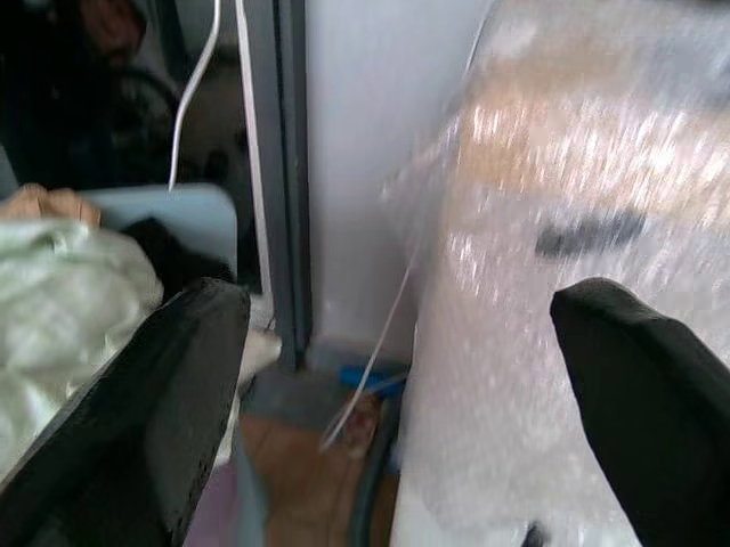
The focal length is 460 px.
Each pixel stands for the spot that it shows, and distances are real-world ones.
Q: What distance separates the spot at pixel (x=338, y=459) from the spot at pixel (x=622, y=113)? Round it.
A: About 92 cm.
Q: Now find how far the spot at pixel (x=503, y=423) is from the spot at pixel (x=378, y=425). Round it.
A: About 76 cm.
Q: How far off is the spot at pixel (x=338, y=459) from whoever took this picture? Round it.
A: About 99 cm.
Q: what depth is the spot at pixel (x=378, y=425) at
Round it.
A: About 104 cm.
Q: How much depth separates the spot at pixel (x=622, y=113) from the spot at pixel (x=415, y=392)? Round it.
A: About 14 cm.
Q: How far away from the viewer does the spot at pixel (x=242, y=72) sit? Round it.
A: About 93 cm.
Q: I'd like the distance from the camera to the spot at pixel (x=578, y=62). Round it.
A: About 26 cm.
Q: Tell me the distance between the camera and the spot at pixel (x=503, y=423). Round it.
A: About 32 cm.
